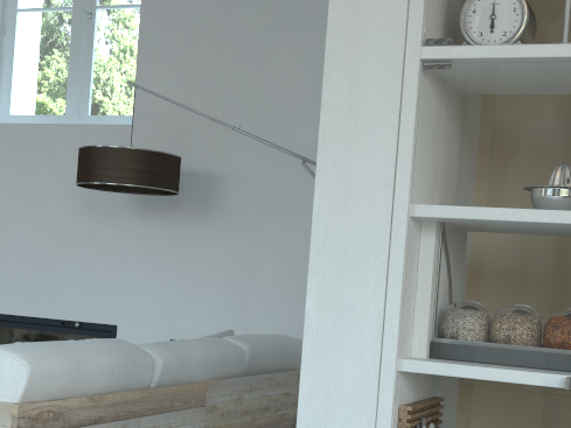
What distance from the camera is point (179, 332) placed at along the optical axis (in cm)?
511

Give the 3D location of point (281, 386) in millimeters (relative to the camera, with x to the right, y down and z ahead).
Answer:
(-15, 737, 4372)

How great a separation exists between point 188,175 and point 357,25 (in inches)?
114

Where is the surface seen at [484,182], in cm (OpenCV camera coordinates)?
(43, -7, 223)

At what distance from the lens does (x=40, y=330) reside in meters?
5.44

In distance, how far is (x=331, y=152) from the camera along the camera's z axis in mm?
2361

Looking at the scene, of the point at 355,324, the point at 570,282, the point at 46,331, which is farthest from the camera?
the point at 46,331

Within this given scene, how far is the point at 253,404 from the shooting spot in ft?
13.5

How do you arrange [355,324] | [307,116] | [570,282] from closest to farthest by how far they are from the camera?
[570,282]
[355,324]
[307,116]

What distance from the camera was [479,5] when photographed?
7.46 ft

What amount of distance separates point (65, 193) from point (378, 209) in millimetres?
3416

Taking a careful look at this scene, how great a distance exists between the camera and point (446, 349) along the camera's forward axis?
2227mm

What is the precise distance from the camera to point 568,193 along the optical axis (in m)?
2.16

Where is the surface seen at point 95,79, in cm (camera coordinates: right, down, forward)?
(-105, -73, 581)

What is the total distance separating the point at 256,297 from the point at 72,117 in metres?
1.65

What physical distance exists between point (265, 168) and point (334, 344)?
9.02ft

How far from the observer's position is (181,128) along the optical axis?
5204 mm

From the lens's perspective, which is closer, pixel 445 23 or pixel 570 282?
pixel 570 282

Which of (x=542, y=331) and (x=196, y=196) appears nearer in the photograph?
(x=542, y=331)

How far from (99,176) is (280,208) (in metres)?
0.88

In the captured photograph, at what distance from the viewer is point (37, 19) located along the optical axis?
5996mm

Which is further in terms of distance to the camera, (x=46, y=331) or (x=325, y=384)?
(x=46, y=331)

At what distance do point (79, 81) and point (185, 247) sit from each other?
1.31m
